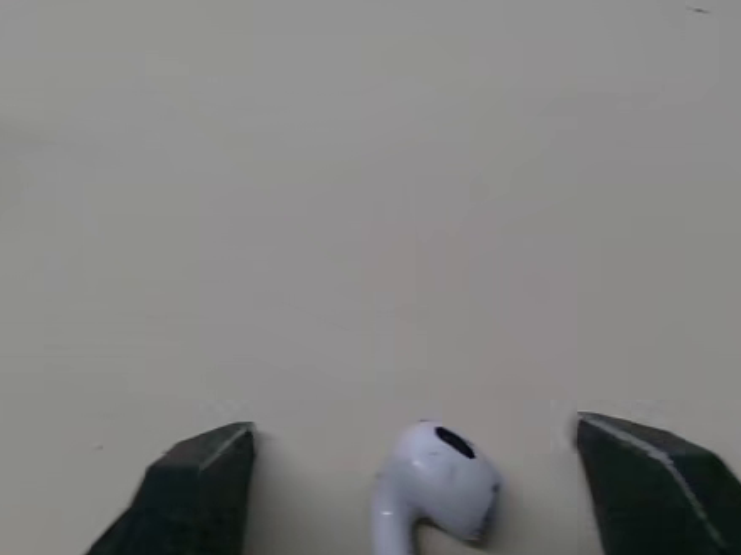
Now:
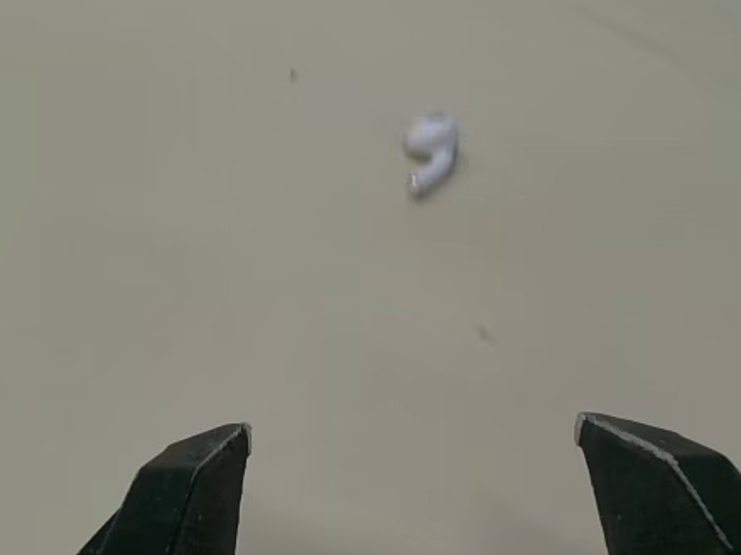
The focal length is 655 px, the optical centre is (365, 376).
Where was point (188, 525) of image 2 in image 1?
on the gripper
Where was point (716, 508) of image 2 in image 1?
on the gripper
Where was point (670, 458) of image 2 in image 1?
on the gripper
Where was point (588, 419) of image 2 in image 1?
on the gripper
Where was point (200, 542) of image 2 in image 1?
on the gripper
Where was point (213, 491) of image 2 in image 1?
on the gripper
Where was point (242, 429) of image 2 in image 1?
on the gripper
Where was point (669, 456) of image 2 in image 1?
on the gripper
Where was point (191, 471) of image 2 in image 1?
on the gripper
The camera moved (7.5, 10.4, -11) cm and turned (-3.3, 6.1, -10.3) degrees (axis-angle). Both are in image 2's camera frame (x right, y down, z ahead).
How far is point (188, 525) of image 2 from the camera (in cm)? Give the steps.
In image 1: it moves with the camera, so can't triangulate
Estimated depth ~ 7.0 cm
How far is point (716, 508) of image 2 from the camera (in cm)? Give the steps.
In image 1: it moves with the camera, so can't triangulate
Estimated depth ~ 6.8 cm
